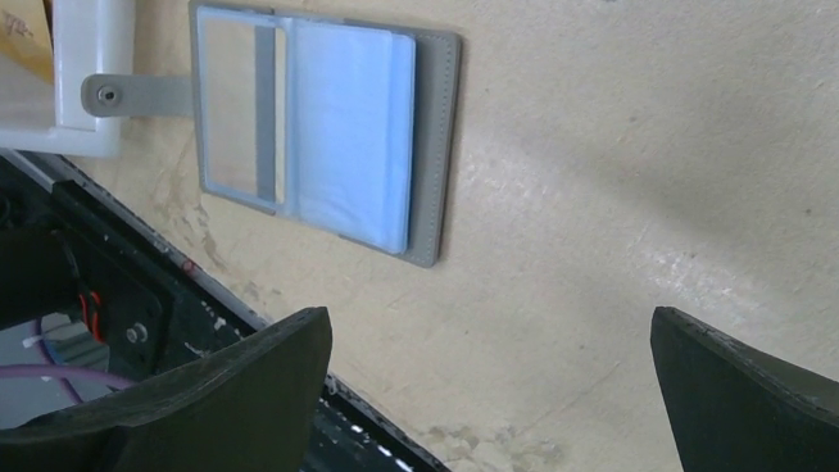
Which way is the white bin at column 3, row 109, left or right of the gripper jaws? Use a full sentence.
Relative to the gripper, the white bin at column 3, row 109 is on the left.

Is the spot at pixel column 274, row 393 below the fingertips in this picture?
Yes.

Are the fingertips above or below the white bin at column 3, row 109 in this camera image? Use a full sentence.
In the camera image, the fingertips are below the white bin at column 3, row 109.

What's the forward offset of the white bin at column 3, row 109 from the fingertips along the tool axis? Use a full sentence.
The approach-axis offset between the TCP and the white bin at column 3, row 109 is 0.169 m.

